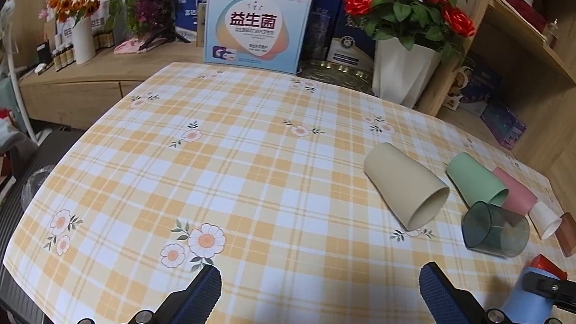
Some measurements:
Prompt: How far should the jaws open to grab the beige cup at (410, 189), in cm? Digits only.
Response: 6.4

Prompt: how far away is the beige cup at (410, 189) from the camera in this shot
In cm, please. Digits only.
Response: 26.1

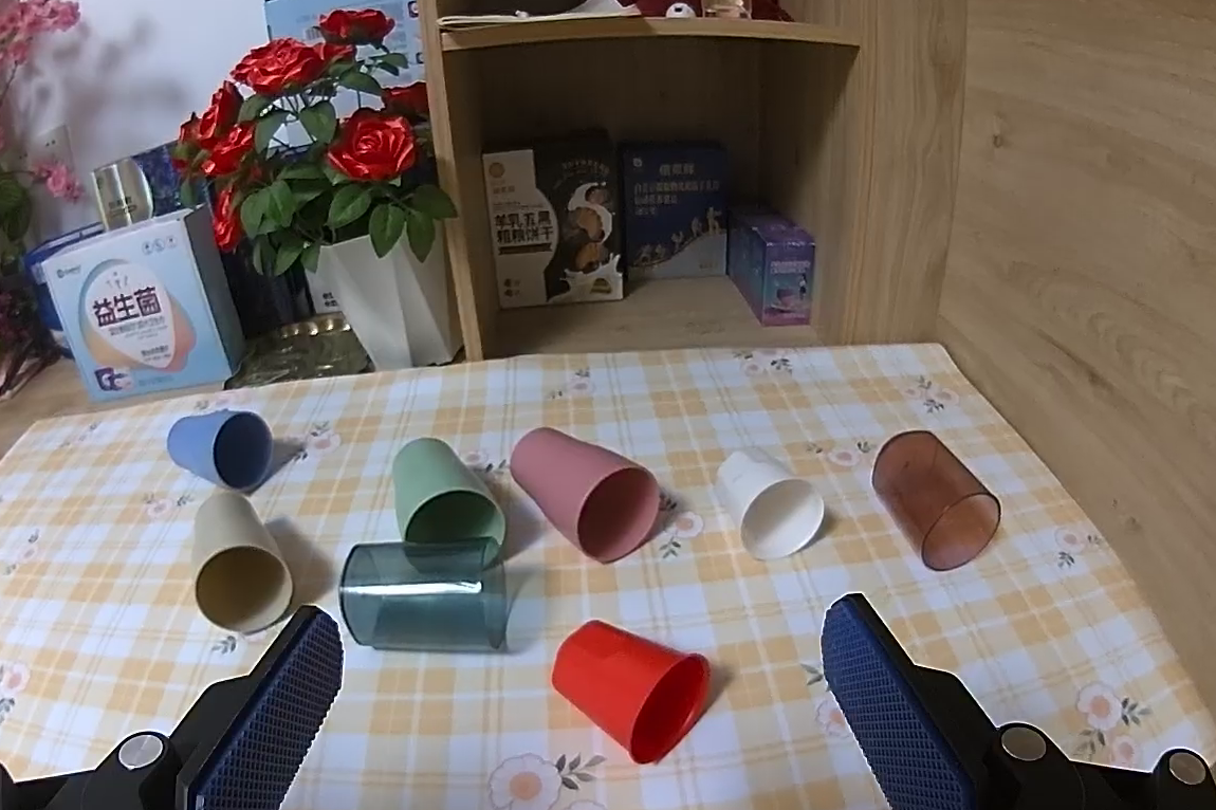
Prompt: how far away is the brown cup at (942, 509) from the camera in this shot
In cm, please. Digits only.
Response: 38.6

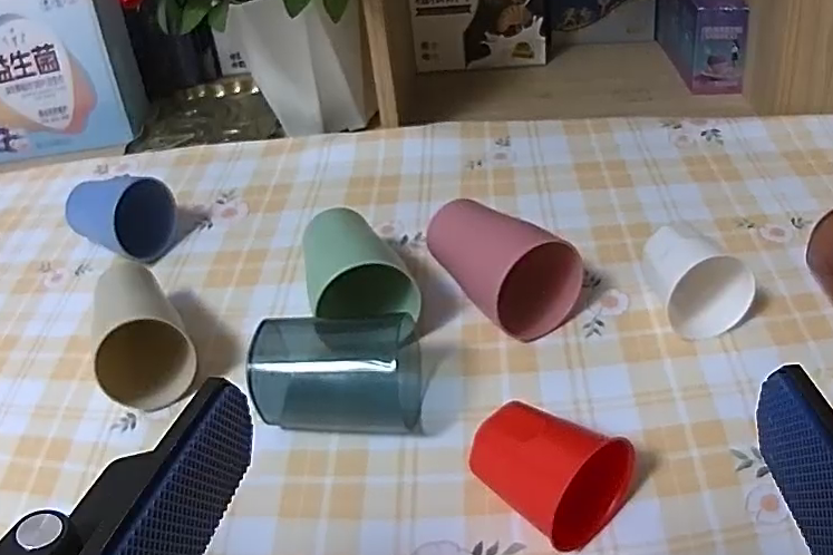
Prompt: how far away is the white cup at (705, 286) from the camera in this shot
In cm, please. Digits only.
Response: 45.0

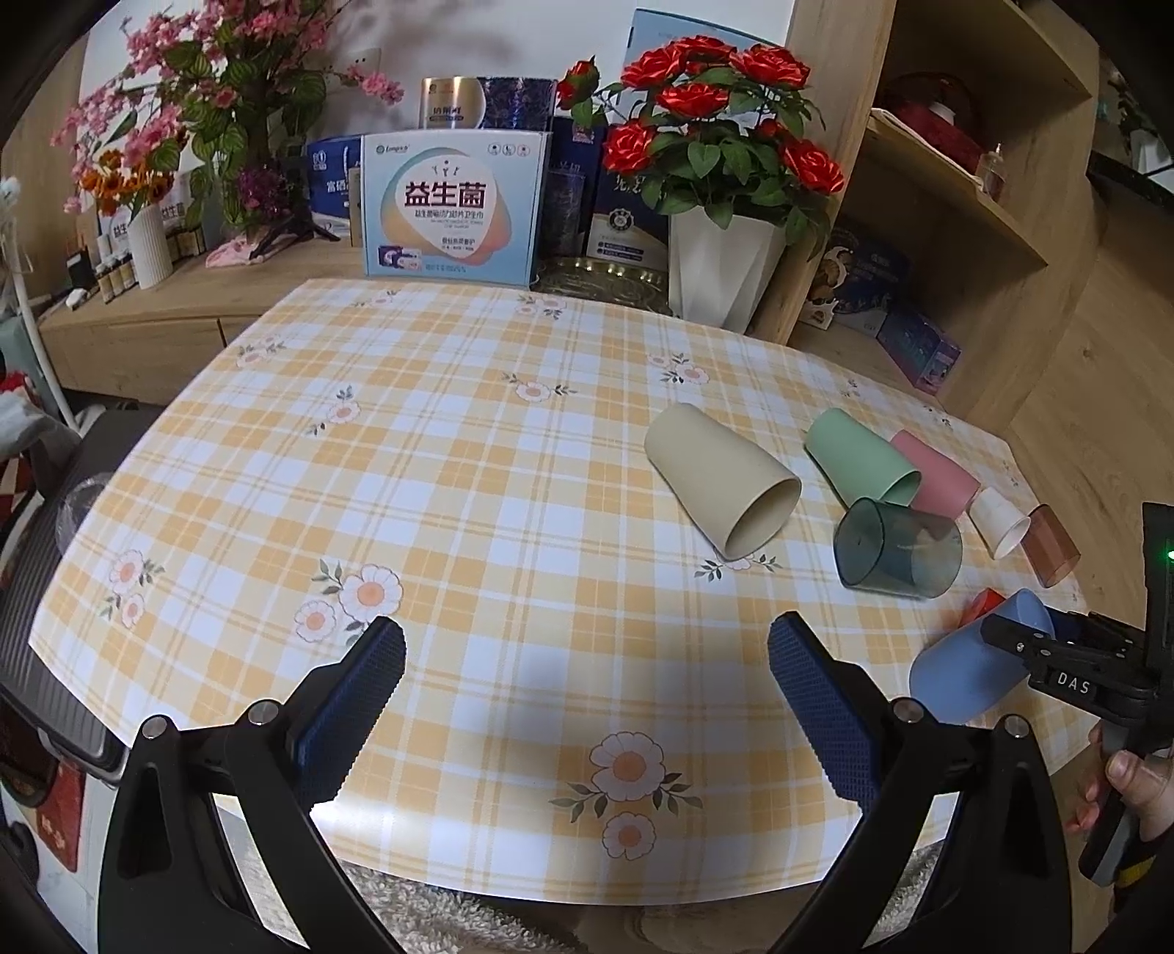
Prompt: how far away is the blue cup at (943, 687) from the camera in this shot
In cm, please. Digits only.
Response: 21.2

